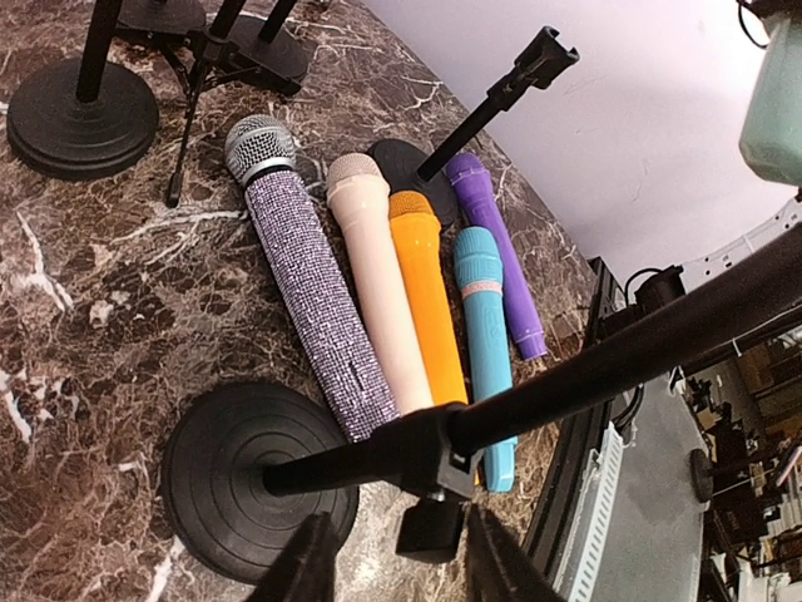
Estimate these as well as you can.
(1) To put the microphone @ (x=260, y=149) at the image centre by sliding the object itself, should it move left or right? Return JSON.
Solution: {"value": "right"}
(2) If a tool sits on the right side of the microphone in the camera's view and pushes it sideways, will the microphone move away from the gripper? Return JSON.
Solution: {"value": "yes"}
